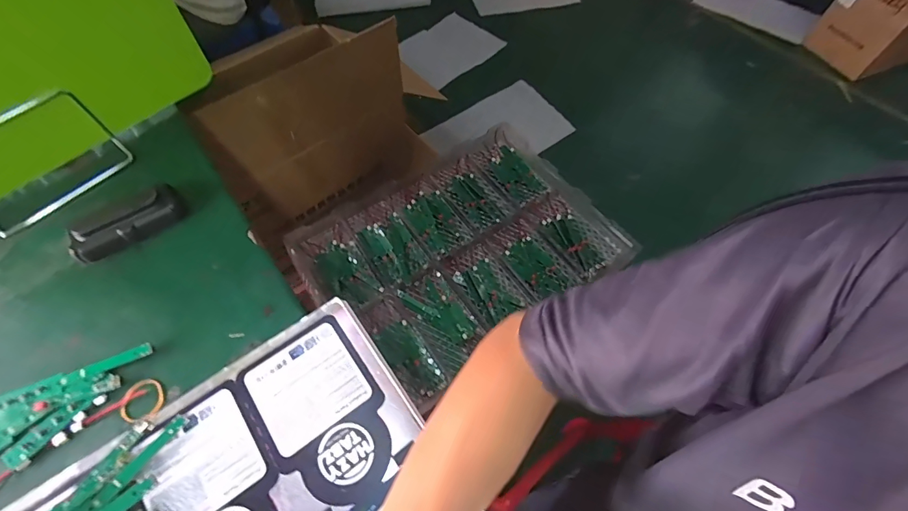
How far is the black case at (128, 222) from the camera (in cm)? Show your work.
Opposite edges: (68, 249), (181, 196)
True size ≈ 13.0 cm
Size in the image = √((181 − 68)² + (249 − 196)²) = 125 px
Focal length ≈ 400 px
Distance from the camera = focal length × true size / size in the image = 400 × 13.0 / 125 = 41.6 cm
